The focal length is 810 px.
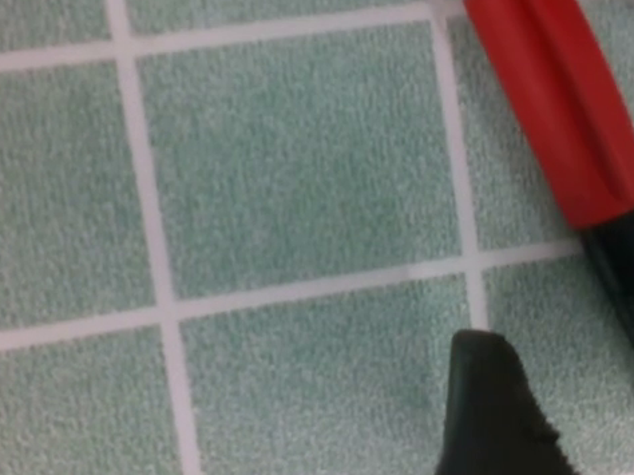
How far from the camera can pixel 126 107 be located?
4.29 inches

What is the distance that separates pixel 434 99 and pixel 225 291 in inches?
1.57

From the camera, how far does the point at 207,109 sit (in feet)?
0.362

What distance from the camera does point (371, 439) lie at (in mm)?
117

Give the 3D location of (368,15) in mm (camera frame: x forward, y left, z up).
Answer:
(112, -7, 31)

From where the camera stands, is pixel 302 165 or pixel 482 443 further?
pixel 302 165

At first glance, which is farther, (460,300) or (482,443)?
(460,300)

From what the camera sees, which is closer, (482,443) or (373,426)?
(482,443)

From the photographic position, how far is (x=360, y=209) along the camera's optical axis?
11.4cm

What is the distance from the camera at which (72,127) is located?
0.108m

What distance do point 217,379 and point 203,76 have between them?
1.64 inches

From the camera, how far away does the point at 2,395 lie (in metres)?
0.110

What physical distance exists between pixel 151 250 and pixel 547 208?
5.7 centimetres

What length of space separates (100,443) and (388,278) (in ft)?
0.149

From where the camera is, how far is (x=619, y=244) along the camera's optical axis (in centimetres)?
11.5

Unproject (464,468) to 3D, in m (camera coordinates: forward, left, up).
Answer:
(0.075, -0.014, -0.021)

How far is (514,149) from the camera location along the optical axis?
0.383 feet

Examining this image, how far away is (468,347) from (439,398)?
0.015 meters

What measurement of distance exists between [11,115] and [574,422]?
90 mm

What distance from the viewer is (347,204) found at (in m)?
0.114

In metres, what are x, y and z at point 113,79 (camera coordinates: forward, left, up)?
(0.109, 0.027, 0.021)
